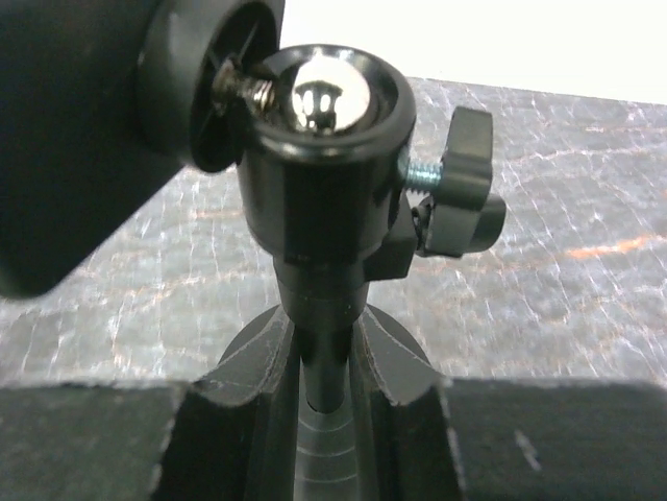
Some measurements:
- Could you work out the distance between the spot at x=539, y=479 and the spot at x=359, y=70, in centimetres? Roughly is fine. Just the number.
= 6
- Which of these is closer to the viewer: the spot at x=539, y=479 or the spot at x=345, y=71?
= spot at x=539, y=479
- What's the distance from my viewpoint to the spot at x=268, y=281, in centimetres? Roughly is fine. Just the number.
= 24
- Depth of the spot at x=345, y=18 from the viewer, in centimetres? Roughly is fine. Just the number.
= 35
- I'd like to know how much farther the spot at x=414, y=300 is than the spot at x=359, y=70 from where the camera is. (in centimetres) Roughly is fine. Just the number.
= 17
